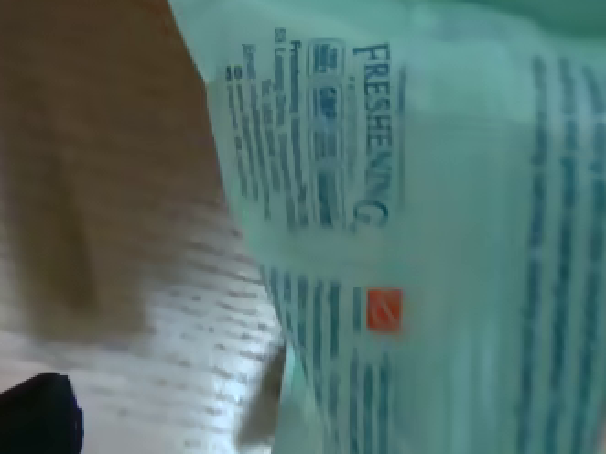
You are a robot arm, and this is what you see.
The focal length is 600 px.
Query: distance camera the spot at pixel x=4, y=77
[centimeters] Round it.
Result: 10 cm.
Query: distance camera the spot at pixel x=427, y=436
[centimeters] Round it.
Result: 7 cm.
Query: distance camera the mint-green packet located at x=511, y=237
[centimeters] Round it.
Result: 6 cm.
Query: distance camera the spot at pixel x=275, y=110
[centimeters] Round it.
Result: 7 cm.
